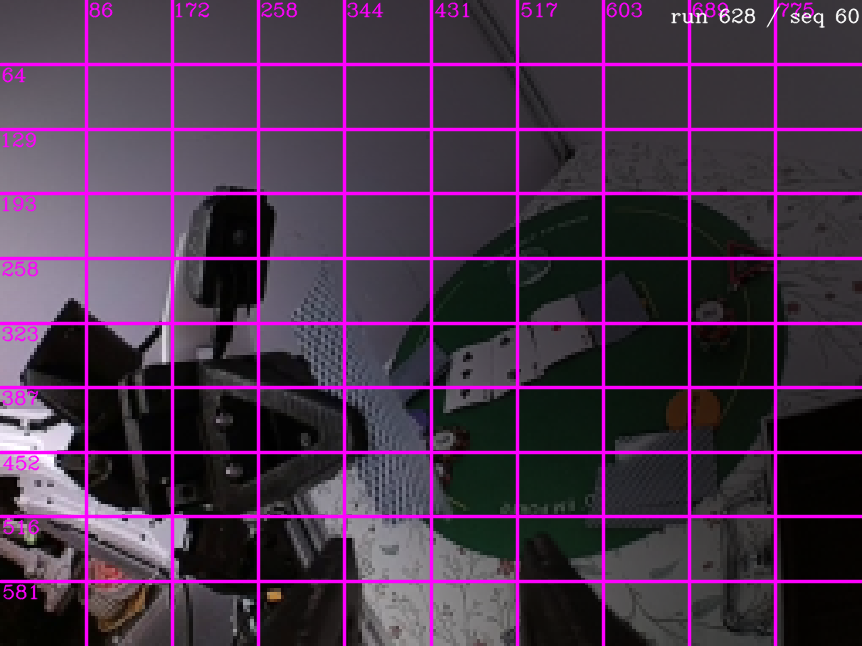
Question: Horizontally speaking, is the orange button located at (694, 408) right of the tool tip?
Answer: yes

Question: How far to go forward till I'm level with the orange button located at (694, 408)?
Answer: 8.5 inches

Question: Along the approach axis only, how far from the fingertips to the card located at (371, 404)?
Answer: 2.4 inches

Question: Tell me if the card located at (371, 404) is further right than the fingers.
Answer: no

